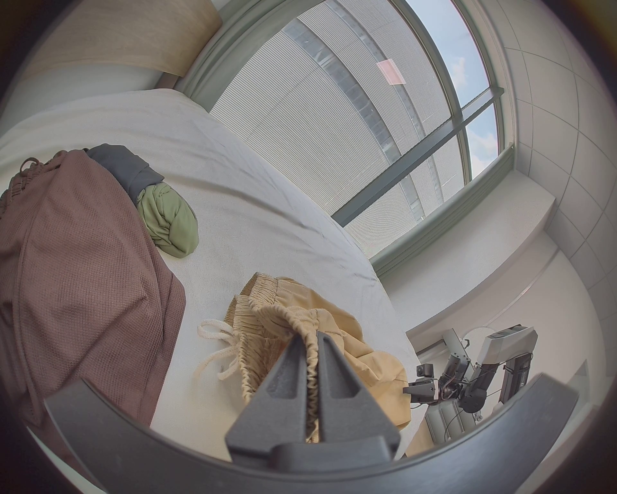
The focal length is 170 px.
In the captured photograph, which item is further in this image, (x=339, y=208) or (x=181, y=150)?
(x=339, y=208)

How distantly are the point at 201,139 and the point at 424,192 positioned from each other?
1.896 metres

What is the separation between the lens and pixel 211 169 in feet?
1.386

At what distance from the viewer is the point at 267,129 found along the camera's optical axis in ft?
3.144

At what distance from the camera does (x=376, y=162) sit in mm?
1289

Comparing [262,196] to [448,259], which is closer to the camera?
[262,196]

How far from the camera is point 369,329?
57.6 centimetres

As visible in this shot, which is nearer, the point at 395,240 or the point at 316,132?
the point at 316,132

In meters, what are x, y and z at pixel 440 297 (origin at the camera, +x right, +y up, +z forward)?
(1.508, -0.571, 1.544)

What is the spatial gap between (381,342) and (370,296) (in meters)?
0.287

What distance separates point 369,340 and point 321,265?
0.318 metres

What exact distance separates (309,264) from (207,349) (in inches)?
15.63

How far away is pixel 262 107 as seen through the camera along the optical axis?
0.851m

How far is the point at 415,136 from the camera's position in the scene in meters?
1.159

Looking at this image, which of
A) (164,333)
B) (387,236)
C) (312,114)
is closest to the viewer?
(164,333)

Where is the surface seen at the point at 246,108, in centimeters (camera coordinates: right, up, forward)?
(-38.1, 87.5, 82.8)

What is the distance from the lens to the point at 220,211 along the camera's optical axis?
353mm

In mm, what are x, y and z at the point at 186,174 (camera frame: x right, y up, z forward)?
(-283, 171, 319)

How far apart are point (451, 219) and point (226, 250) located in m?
2.311

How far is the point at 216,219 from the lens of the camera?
1.083 ft

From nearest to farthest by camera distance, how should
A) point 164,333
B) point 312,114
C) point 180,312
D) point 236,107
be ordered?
point 164,333 → point 180,312 → point 236,107 → point 312,114

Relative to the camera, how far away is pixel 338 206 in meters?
1.532

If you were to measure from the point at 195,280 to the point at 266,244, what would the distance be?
221mm
